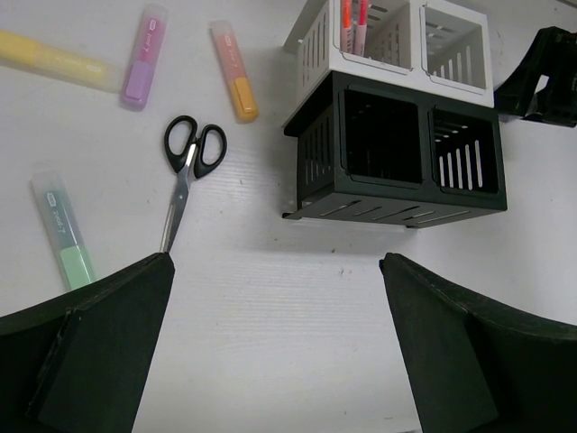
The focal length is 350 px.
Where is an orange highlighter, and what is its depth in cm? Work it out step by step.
Pixel: (221, 29)
Edges: (219, 21), (250, 121)
Span in the image = sqrt((250 - 219)**2 + (121 - 21)**2) = 105 px
Actual span ~ 12.3 cm
Depth = focal length * actual span / span in the image = 350 * 12.3 / 105 = 41.0 cm
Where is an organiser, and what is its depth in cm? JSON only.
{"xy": [445, 42], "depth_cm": 39.0}
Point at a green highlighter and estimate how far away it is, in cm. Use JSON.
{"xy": [60, 225], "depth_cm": 30.9}
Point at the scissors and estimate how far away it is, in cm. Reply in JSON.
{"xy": [189, 166], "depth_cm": 36.5}
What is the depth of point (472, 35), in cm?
37.3
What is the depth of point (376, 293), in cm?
42.2
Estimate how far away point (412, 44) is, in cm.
32.8
